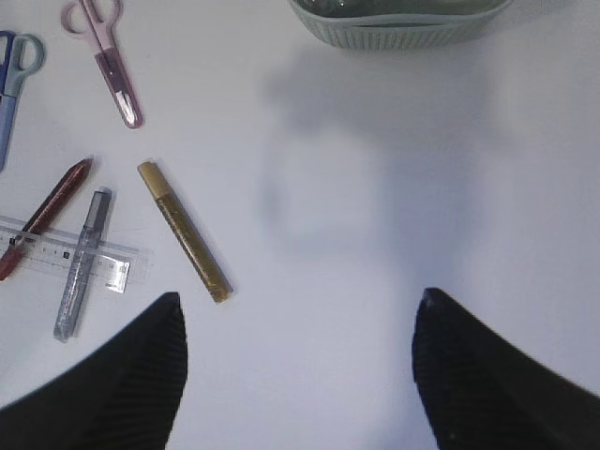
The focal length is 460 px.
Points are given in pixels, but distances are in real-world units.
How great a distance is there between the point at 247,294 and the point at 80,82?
231 mm

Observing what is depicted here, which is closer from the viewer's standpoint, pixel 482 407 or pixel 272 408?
pixel 482 407

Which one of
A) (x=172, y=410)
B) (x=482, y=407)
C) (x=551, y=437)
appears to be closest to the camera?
(x=551, y=437)

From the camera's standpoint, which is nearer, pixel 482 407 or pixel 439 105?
pixel 482 407

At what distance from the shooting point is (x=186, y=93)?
1.261ft

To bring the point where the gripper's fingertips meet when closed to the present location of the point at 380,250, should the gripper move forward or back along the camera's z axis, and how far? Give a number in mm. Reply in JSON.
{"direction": "forward", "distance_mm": 242}

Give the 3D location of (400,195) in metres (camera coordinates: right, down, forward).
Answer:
(0.078, -0.009, 0.361)

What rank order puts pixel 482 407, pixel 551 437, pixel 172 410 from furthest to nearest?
pixel 172 410 > pixel 482 407 > pixel 551 437

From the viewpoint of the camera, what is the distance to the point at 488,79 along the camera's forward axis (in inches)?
13.84

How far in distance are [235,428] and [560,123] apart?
0.348m

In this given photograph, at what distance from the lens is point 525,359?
8.5 cm

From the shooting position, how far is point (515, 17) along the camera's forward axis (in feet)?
1.144

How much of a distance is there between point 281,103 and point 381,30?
110 mm

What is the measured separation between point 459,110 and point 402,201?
82 millimetres

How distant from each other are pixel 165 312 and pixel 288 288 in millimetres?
275

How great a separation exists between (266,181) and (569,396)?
0.315 metres

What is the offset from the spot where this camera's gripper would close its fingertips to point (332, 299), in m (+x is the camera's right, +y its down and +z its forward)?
(0.026, 0.049, 0.247)

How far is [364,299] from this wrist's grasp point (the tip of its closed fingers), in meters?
0.254

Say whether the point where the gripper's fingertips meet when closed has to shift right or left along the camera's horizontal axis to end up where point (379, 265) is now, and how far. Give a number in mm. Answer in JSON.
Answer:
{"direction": "right", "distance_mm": 63}

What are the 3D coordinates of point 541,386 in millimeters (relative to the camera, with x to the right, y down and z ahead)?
(39, 29, 75)

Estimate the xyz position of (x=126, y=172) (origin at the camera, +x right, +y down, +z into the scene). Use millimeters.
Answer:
(-149, -29, 392)

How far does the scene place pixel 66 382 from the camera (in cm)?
7.7

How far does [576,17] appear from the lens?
1.125 ft

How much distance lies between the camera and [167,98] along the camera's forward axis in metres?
0.387

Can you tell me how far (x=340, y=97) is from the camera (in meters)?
0.367

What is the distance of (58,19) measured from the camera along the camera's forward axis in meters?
0.399

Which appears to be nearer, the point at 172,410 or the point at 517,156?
the point at 172,410
